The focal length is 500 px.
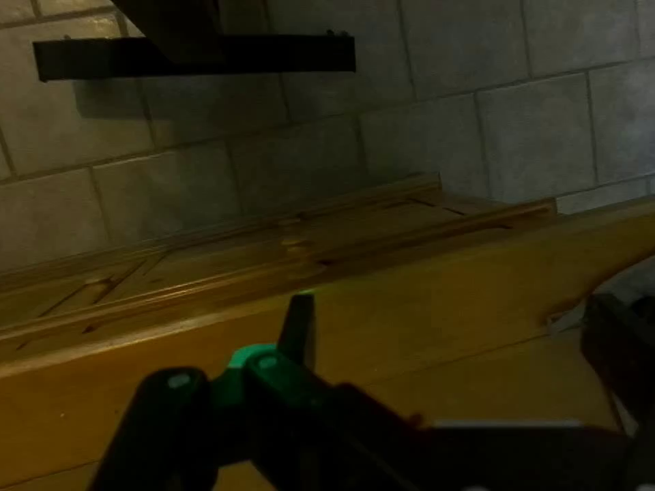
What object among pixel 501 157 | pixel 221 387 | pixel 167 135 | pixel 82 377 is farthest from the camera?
pixel 501 157

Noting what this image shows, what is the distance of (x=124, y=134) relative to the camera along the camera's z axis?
47.49 inches

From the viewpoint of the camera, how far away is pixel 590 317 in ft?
0.50

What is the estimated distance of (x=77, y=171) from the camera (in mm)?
1212

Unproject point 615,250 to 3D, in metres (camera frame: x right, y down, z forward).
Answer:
(0.238, 0.004, 0.400)

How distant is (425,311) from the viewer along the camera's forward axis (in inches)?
15.34

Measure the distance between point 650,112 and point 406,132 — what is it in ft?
2.35

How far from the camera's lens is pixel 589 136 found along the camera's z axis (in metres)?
1.35

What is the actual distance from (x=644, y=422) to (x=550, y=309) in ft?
1.12

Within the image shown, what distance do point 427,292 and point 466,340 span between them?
53 millimetres

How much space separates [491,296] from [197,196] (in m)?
0.98

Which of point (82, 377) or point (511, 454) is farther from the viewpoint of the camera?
point (82, 377)

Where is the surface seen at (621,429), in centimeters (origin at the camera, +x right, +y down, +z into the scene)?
(26.2, 16.4, 42.9)

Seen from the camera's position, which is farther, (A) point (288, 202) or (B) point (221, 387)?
(A) point (288, 202)

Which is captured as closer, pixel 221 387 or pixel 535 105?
pixel 221 387

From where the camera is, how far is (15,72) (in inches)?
45.82

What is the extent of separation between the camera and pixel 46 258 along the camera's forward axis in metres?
1.24

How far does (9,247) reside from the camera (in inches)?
48.45

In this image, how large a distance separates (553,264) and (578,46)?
3.797ft

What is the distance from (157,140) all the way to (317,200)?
1.331ft

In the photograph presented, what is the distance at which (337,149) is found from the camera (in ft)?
4.14

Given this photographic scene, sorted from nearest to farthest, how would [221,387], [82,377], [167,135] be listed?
1. [221,387]
2. [82,377]
3. [167,135]

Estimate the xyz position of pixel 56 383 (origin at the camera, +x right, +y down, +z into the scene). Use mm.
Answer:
(-191, 98, 367)
